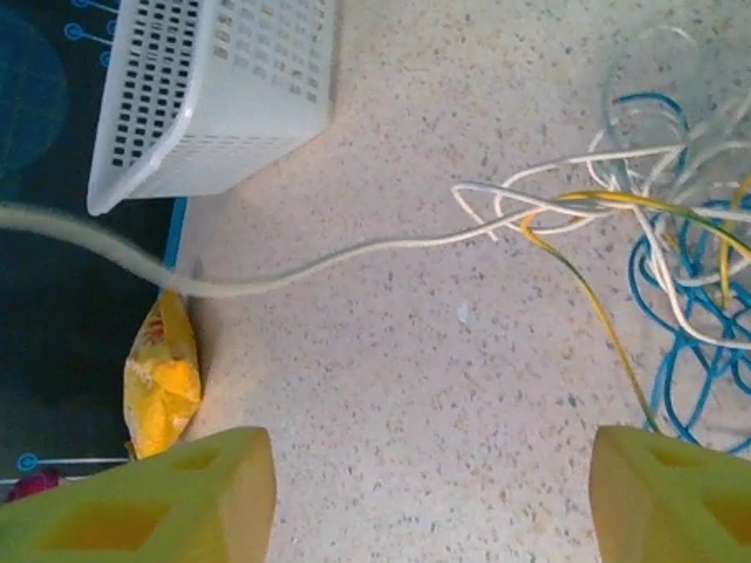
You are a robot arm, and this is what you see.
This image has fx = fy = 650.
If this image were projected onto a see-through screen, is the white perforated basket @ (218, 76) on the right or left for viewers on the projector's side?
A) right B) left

B

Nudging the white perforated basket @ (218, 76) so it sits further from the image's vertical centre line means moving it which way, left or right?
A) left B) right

A

